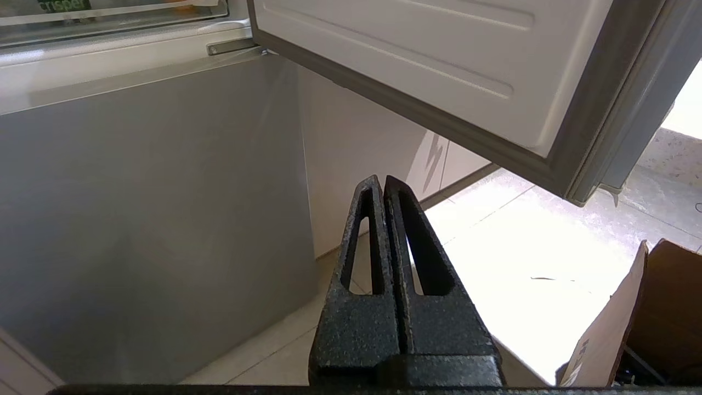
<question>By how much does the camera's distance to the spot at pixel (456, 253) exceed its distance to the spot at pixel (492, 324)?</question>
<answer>227 mm.</answer>
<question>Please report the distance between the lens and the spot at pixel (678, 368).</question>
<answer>731 mm.</answer>
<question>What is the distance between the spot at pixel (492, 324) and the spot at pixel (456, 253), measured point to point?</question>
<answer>281 mm.</answer>
